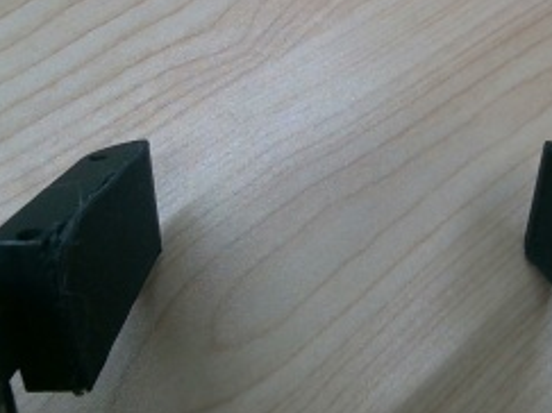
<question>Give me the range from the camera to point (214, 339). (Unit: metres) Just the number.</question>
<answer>0.101</answer>
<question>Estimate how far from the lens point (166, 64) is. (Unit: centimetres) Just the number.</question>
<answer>12.5</answer>
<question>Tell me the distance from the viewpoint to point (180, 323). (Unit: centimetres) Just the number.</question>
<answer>10.2</answer>
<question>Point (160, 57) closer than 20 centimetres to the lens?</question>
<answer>Yes.</answer>
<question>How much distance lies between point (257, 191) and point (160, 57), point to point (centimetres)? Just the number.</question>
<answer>4.5</answer>
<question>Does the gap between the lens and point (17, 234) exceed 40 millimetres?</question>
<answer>Yes.</answer>
